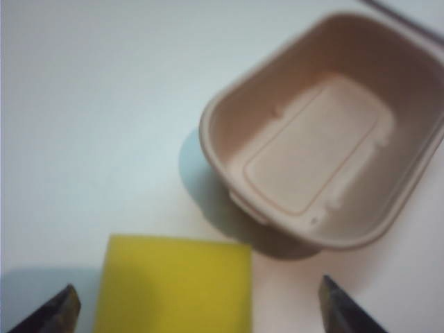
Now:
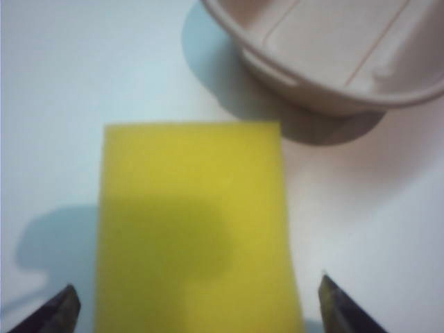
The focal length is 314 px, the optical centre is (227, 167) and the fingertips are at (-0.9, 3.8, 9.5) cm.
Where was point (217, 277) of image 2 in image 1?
out of view
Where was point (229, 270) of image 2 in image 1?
out of view
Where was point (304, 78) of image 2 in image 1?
[272, 220]
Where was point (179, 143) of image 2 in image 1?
[172, 254]
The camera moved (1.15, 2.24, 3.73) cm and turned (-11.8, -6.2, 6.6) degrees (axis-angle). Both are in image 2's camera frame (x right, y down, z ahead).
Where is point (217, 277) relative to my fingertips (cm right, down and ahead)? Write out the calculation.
Same point in image 1: out of view, so can't triangulate
Estimated depth ~ 10.8 cm
Right of the camera = (x - centre x) * depth / focal length = (217 - 227) * 10.8 / 314 = -0.3 cm
Down from the camera = (y - centre y) * depth / focal length = (277 - 167) * 10.8 / 314 = 3.8 cm
Offset = (right, down, depth) - fingertips = (-0.3, 3.8, 10.8) - (-0.9, 3.8, 9.5) = (0.6, 0.0, 1.3) cm
Would closing now pinch that exact spot? maybe
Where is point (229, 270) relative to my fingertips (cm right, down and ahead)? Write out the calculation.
Same point in image 1: out of view, so can't triangulate
Estimated depth ~ 10.9 cm
Right of the camera = (x - centre x) * depth / focal length = (229 - 227) * 10.9 / 314 = 0.1 cm
Down from the camera = (y - centre y) * depth / focal length = (270 - 167) * 10.9 / 314 = 3.6 cm
Offset = (right, down, depth) - fingertips = (0.1, 3.6, 10.9) - (-0.9, 3.8, 9.5) = (1.0, -0.2, 1.4) cm
Would closing now pinch that exact spot? maybe
